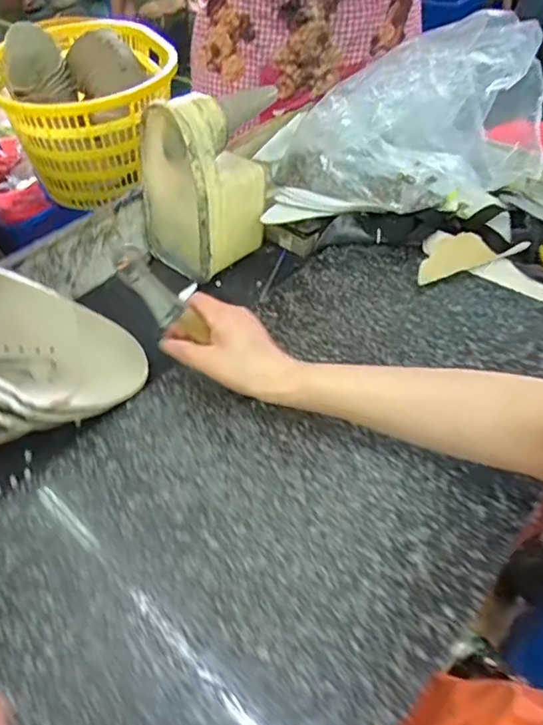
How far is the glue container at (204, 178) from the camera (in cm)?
65.6
